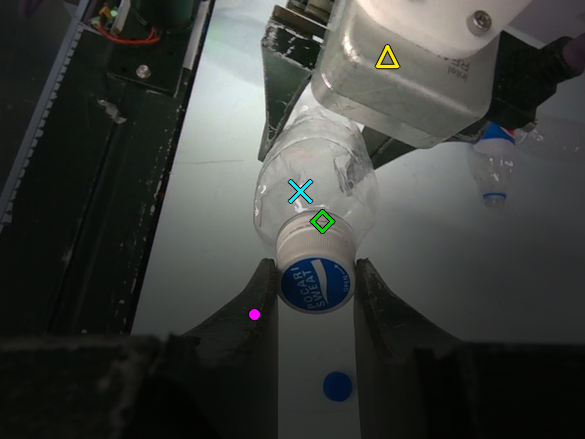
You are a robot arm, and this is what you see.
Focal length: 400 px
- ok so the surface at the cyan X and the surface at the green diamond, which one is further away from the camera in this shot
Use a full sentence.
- For the surface at the cyan X versus the surface at the green diamond, the deeper object is the surface at the cyan X.
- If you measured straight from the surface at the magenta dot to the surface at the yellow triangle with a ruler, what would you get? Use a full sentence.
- The direct distance between the surface at the magenta dot and the surface at the yellow triangle works out to 0.066 meters.
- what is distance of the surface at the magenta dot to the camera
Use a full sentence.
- In camera coordinates, the surface at the magenta dot has a depth of 0.094 meters.
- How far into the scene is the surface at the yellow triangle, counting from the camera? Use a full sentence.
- The image puts the surface at the yellow triangle at a depth of 0.086 meters.
